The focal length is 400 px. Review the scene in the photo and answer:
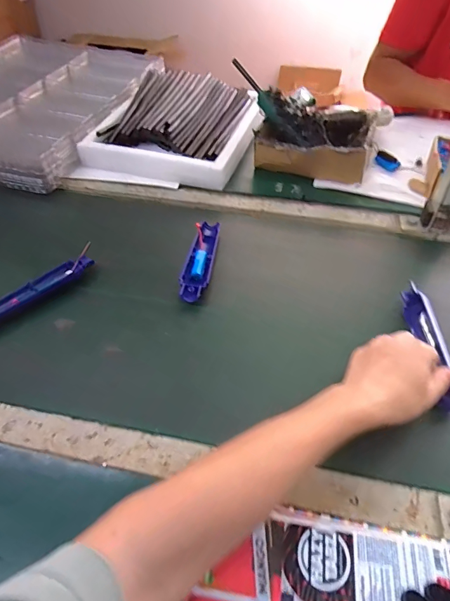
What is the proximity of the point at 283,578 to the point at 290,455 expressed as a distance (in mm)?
109

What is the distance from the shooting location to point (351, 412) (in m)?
0.346

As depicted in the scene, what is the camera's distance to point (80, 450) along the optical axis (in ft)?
1.370

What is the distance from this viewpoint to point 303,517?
0.359 m

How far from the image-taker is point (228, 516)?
274mm

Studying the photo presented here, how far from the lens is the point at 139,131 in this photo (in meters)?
0.756

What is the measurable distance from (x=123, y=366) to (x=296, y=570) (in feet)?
0.986

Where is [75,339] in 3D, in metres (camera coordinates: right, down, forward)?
(-0.194, 0.050, 0.529)

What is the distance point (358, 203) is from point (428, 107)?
500 mm

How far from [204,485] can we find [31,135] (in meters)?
0.888

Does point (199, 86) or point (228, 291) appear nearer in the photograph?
point (228, 291)

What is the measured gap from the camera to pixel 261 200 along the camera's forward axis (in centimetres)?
69.7

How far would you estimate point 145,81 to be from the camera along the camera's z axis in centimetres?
87.8

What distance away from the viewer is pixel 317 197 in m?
0.713

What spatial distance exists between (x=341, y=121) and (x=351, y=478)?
0.650 metres

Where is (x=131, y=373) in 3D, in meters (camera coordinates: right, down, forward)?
(-0.122, 0.095, 0.533)

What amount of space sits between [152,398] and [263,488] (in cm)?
30.4

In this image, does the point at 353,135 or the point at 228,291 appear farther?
the point at 353,135

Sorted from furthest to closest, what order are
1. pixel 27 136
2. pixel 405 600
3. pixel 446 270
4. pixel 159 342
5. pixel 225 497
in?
pixel 27 136 > pixel 446 270 > pixel 159 342 > pixel 405 600 > pixel 225 497

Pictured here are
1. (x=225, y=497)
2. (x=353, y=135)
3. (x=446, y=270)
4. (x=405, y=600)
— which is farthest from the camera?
(x=353, y=135)

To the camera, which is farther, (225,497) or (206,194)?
(206,194)

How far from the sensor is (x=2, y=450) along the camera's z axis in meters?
0.413

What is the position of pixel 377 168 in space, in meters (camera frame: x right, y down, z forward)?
(0.292, -0.253, 0.750)
